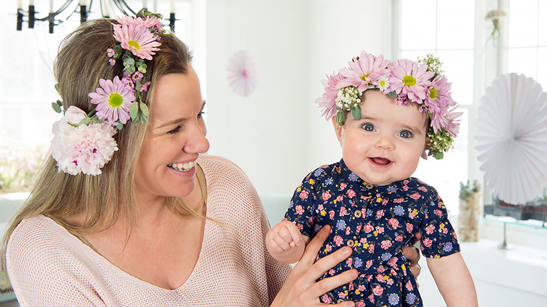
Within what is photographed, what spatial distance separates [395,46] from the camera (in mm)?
3918

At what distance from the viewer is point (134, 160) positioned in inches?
48.2

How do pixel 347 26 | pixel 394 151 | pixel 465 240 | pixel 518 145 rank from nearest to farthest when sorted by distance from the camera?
pixel 394 151, pixel 518 145, pixel 465 240, pixel 347 26

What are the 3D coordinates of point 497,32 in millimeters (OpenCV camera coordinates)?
(1634, -889, 3201)

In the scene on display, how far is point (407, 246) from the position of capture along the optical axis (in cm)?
129

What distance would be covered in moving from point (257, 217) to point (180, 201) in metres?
0.27

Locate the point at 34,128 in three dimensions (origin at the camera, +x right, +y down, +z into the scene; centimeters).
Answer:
(-241, -25, 441)

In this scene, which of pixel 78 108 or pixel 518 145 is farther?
pixel 518 145

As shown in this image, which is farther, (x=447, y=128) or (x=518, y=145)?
(x=518, y=145)

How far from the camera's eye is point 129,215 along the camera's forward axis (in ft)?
4.36

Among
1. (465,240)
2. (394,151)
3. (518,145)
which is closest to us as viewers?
(394,151)

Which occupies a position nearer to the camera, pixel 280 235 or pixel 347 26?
pixel 280 235

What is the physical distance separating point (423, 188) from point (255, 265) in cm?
60

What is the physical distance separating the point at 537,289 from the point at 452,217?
3.08ft

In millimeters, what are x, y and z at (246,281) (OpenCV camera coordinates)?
(-89, 416, 1425)

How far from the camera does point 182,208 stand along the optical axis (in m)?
1.46

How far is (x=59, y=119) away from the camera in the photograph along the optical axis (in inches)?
46.9

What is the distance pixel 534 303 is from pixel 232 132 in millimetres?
2998

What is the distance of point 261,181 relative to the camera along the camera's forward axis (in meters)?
4.81

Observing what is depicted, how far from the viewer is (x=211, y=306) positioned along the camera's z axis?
128 centimetres

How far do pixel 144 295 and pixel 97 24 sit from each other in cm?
79

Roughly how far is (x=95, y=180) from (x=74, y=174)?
0.07 metres

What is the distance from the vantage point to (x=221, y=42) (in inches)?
176
